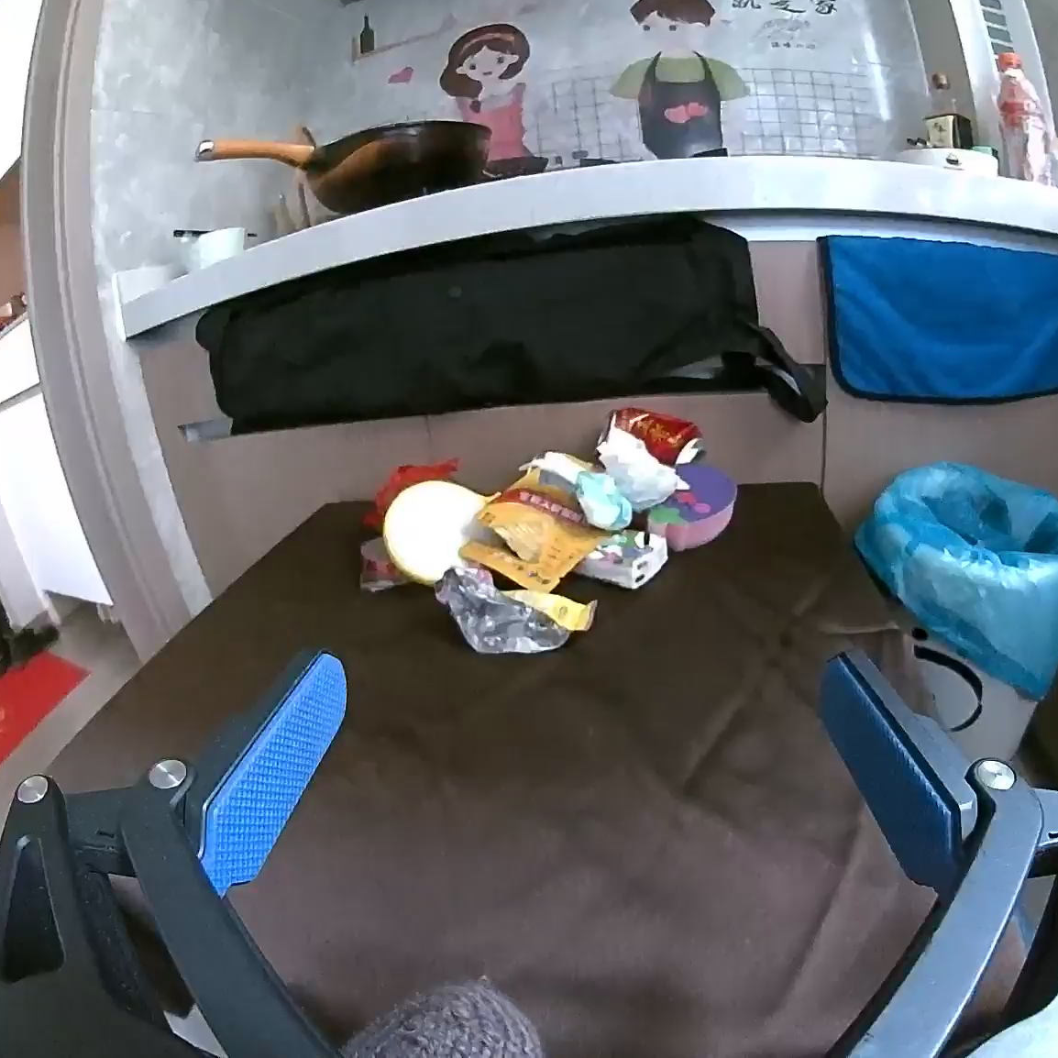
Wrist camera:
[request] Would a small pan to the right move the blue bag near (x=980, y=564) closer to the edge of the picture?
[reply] no
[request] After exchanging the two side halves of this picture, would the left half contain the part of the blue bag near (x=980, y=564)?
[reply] yes
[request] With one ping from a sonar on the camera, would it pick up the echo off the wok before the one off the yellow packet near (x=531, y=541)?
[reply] no
